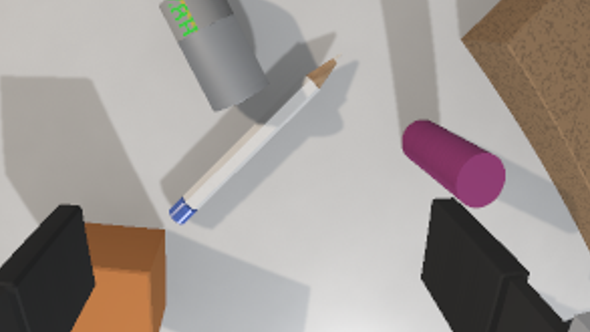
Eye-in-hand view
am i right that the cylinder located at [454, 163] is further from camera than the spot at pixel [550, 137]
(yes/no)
no
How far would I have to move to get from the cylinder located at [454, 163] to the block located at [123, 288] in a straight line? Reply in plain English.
I get 140 millimetres.
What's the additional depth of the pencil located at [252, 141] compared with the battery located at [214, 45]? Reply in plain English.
30 millimetres, approximately.
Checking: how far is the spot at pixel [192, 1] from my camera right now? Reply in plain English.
Maybe 161 millimetres.
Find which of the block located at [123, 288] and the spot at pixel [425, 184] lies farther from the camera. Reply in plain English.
Probably the spot at pixel [425, 184].
